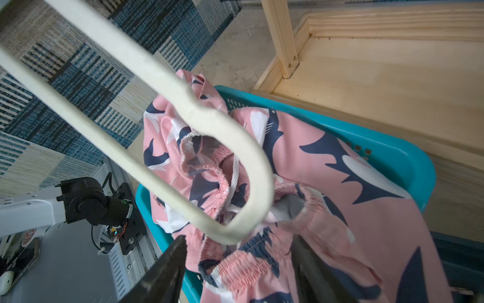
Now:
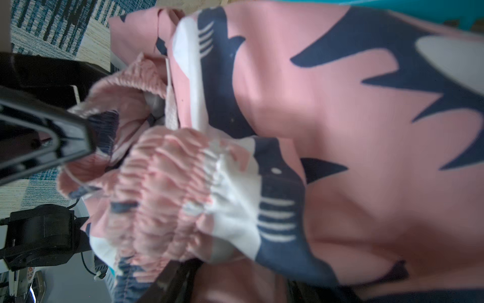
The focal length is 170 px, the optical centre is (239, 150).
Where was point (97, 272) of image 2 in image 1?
[102, 247]
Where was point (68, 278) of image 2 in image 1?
[69, 248]
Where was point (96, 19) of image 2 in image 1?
[160, 51]
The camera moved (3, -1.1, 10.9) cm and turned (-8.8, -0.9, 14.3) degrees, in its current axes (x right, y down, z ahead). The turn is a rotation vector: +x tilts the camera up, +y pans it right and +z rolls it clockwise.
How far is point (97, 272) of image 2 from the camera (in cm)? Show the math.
Match in image 1: (102, 247)
Lens distortion: small, but non-square pixels can throw off triangulation
Depth by eye ≈ 39.0 cm
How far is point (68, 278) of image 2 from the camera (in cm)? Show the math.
Match in image 1: (69, 248)
Lens distortion: small, but non-square pixels can throw off triangulation
Depth by eye ≈ 46.4 cm
